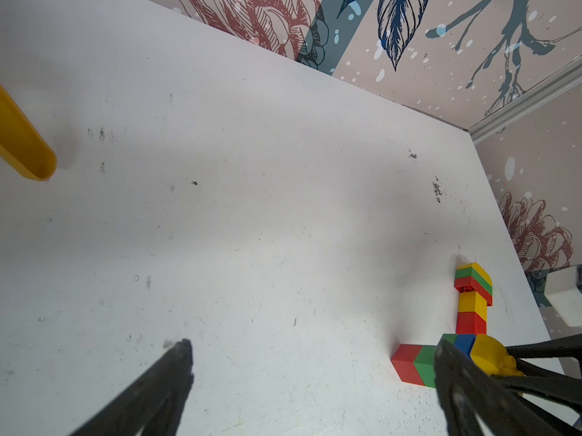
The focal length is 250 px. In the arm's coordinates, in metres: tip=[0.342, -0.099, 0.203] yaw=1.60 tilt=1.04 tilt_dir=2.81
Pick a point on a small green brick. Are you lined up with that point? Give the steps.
Small green brick: pixel (423, 362)
Going straight down, the gripper lands at: (214, 348)
Offset right in the image ≈ 0.233 m
Offset up in the image ≈ -0.017 m
Image right, in the arm's axes = (cos(yaw), sin(yaw)) = (cos(1.60), sin(1.60)) = (-0.029, 1.000)
Image up, in the arm's axes = (-sin(yaw), cos(yaw)) = (-1.000, -0.029)
Move = offset right × image right + offset up × image up = 0.233 × (-0.029, 1.000) + (-0.017) × (-1.000, -0.029) = (0.010, 0.233) m
Target = tip + move = (0.342, -0.099) + (0.010, 0.233) = (0.352, 0.134) m
Distance to move = √(0.010² + 0.233²) = 0.233 m
Lined up (within 0.02 m)? 0.233 ≥ 0.02, so no
